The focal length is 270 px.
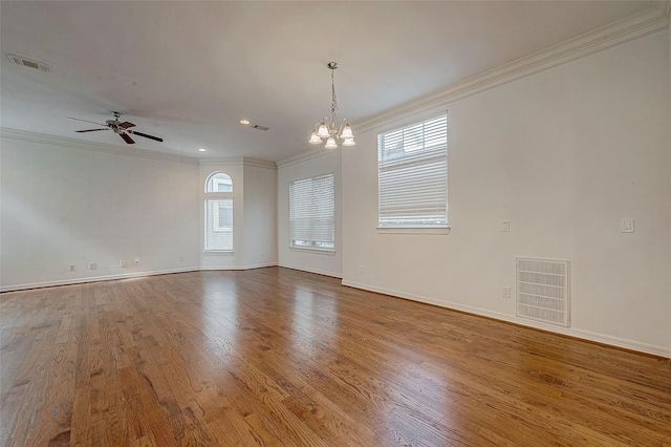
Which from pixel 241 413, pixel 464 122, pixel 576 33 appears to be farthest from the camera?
pixel 464 122

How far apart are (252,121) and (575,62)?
431 cm

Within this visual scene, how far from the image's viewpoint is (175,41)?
2.64 metres

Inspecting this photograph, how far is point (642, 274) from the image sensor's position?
2.41 m

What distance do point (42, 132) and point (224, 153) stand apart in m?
3.24

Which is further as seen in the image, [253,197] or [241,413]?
[253,197]

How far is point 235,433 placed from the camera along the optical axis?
1512 mm

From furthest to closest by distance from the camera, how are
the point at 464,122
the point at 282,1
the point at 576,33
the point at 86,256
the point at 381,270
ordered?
1. the point at 86,256
2. the point at 381,270
3. the point at 464,122
4. the point at 576,33
5. the point at 282,1

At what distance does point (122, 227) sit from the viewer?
20.2 feet

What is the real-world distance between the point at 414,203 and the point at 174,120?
4.19 meters

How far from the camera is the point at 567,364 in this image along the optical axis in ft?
7.30

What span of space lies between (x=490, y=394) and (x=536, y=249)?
1.82m

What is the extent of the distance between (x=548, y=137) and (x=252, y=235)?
6.51 m

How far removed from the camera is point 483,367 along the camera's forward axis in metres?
2.19

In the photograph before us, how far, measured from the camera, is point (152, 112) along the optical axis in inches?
169

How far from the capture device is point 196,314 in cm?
358

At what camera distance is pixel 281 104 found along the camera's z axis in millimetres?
4055

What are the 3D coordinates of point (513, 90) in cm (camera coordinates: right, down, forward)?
(204, -152, 313)

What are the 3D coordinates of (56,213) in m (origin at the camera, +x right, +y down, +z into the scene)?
(-5.53, -0.20, 5.41)

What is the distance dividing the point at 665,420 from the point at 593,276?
4.42ft

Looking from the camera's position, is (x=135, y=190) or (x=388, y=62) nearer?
(x=388, y=62)

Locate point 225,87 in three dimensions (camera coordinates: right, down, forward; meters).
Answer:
(-1.42, -1.76, 3.54)

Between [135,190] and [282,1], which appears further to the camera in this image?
[135,190]
